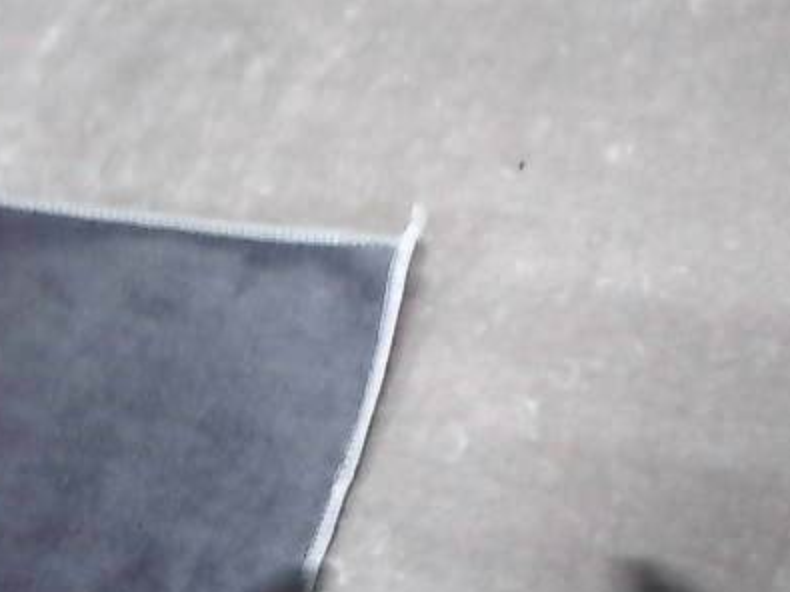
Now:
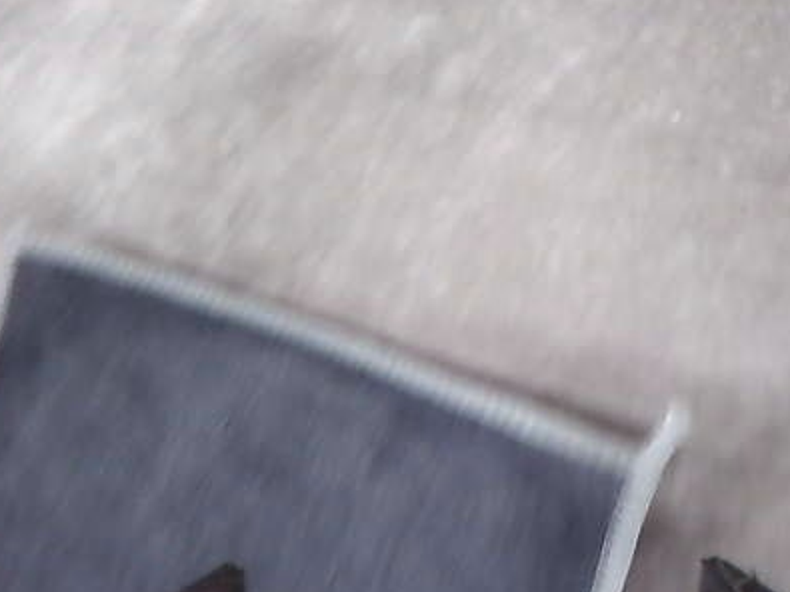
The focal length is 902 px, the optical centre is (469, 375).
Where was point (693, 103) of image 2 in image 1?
[413, 71]
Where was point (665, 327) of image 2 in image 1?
[410, 187]
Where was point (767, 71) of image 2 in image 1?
[453, 51]
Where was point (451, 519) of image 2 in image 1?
[293, 309]
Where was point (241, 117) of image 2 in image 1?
[100, 105]
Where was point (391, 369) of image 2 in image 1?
[240, 237]
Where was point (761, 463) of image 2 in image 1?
[469, 244]
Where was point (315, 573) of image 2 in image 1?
[204, 358]
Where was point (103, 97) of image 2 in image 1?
out of view
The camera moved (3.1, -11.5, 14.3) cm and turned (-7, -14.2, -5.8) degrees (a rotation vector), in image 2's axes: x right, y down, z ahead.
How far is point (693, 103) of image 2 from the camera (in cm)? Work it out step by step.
In image 1: (413, 71)
Lens distortion: small
Corrected for the turn = (413, 71) rotated by (7, 14.2, 5.8) degrees = (681, -58)
Shift in y = -58 - 103 = -161 px
Pixels from centre = -58 - 375 = -433 px
Depth = (focal length * move down - pixels from centre * move ahead) / shift = (902 * (-11.5) - (-433) * 14.3) / (-161) = (-10373 - (-6191.9)) / (-161) = -4181.1 / (-161) = 26.0 cm
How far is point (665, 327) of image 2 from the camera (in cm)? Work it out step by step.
In image 1: (410, 187)
Lens distortion: small
Corrected for the turn = (410, 187) rotated by (7, 14.2, 5.8) degrees = (664, 70)
Shift in y = 70 - 327 = -257 px
Pixels from centre = 70 - 375 = -305 px
Depth = (focal length * move down - pixels from centre * move ahead) / shift = (902 * (-11.5) - (-305) * 14.3) / (-257) = (-10373 - (-4361.5)) / (-257) = -6011.5 / (-257) = 23.4 cm
